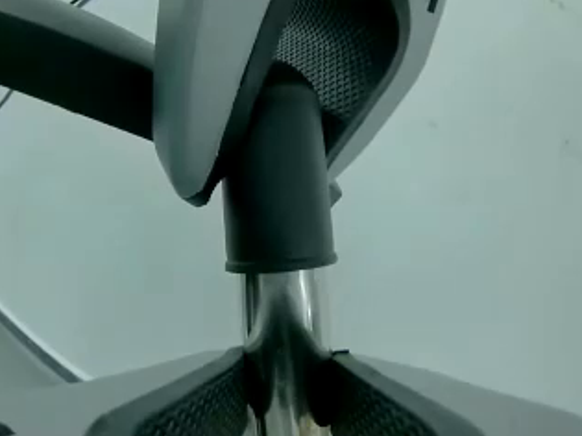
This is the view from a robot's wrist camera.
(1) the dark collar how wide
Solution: 4.0 centimeters
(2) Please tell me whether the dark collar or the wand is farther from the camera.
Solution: The dark collar, it's more distant.
